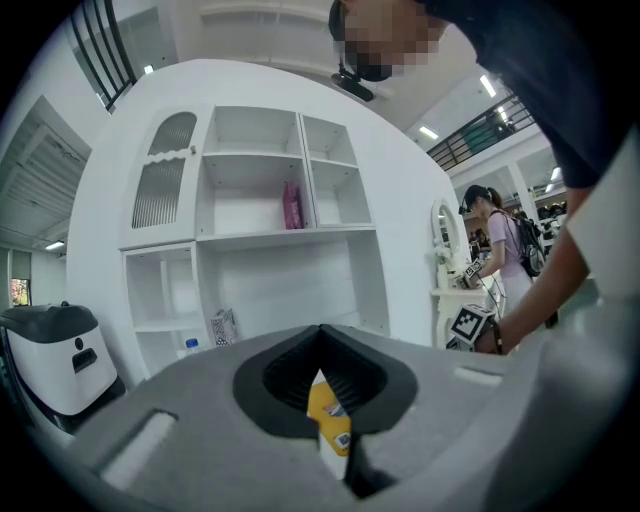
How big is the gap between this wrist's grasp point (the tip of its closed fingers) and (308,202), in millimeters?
502

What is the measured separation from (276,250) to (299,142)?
0.53m

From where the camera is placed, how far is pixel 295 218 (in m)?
0.59

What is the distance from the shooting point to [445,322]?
3.227 feet

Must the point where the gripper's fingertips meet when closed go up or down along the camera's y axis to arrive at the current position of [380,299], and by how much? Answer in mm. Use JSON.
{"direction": "down", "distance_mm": 165}

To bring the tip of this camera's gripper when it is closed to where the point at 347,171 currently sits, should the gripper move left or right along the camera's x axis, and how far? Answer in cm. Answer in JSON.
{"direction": "right", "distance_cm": 12.1}

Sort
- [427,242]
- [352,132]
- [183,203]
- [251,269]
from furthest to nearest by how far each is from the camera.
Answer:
[427,242] → [352,132] → [251,269] → [183,203]

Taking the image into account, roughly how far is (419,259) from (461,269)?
0.45 m

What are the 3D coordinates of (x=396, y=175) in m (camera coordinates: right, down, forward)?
(0.665, -0.692, 1.174)

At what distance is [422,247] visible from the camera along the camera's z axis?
3.829ft

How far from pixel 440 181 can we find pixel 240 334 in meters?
2.54

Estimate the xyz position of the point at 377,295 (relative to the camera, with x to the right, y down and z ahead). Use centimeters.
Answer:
(27.0, 20.4, 68.9)

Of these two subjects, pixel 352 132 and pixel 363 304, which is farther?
pixel 352 132

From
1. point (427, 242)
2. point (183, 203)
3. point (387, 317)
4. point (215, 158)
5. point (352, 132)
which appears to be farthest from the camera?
point (427, 242)

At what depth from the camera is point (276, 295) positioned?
28.66 inches

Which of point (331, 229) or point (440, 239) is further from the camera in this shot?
point (440, 239)

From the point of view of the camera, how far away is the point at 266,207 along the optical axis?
72.3 centimetres

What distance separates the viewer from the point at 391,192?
1104 mm

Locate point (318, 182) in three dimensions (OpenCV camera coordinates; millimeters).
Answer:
(-16, -381, 766)

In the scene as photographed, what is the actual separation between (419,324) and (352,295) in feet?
2.35

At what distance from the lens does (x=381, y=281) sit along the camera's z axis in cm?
65.9

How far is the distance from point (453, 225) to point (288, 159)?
192.0 centimetres

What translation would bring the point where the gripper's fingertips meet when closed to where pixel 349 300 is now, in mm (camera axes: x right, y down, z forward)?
(157, 225, 749)

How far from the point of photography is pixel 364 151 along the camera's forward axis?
42.11 inches

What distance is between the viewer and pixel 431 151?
3764mm

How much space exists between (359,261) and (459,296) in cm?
88.8

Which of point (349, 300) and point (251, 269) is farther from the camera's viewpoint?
point (349, 300)
